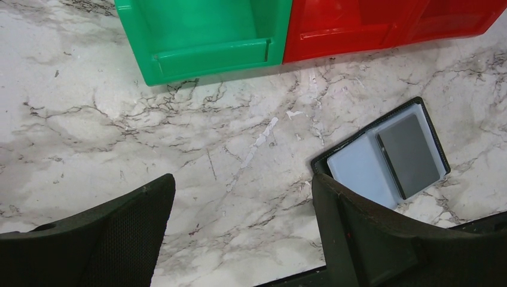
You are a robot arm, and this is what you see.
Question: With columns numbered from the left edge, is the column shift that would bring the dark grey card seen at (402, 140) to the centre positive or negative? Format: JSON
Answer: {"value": "negative"}

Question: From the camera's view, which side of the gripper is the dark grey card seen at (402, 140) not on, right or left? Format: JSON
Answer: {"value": "left"}

